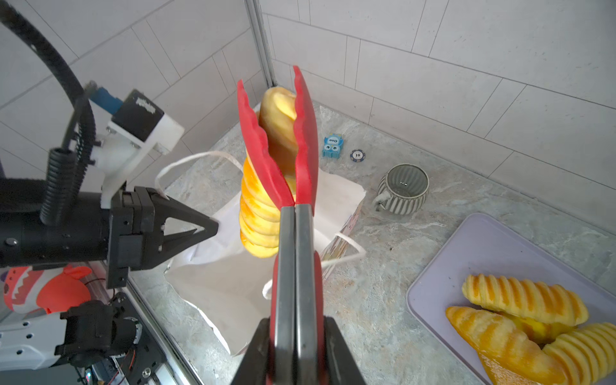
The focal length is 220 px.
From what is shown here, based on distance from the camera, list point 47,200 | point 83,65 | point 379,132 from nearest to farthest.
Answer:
1. point 47,200
2. point 83,65
3. point 379,132

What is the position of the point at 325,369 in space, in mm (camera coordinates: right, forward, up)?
(10, 74, -52)

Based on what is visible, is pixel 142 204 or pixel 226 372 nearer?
pixel 142 204

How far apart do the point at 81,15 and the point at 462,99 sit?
2.542 feet

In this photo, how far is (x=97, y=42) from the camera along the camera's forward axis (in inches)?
17.58

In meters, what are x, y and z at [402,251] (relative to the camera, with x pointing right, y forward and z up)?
(0.231, 0.470, -0.089)

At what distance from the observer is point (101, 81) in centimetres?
47.7

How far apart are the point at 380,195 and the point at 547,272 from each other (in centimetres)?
33.8

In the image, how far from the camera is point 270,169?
0.378ft

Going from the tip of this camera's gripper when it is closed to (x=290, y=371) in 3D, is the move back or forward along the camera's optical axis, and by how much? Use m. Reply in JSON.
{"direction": "back", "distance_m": 0.020}

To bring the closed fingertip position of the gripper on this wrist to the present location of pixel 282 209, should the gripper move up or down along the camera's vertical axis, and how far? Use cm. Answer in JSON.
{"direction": "up", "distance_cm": 4.9}

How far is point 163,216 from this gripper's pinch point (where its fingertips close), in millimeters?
180

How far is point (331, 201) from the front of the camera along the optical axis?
0.791ft

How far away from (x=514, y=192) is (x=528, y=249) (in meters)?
0.128

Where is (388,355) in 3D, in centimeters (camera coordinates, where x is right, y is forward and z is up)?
(16.7, 39.4, -25.2)

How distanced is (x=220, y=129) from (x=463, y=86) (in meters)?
0.692

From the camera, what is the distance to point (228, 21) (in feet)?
1.995

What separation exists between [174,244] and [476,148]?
64.4cm

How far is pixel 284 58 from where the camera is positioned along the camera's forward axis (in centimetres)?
70.7

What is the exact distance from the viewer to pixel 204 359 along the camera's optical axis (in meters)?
0.432

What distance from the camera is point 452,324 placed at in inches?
14.96

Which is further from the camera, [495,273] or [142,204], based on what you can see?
[495,273]

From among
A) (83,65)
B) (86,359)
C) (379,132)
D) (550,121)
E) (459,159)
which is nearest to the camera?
(86,359)

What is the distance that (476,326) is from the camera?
34.4 cm

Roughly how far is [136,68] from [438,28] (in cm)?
65.3

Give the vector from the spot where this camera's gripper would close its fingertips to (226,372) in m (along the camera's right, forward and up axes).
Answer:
(-0.134, 0.322, -0.247)

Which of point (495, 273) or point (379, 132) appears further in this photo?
point (379, 132)
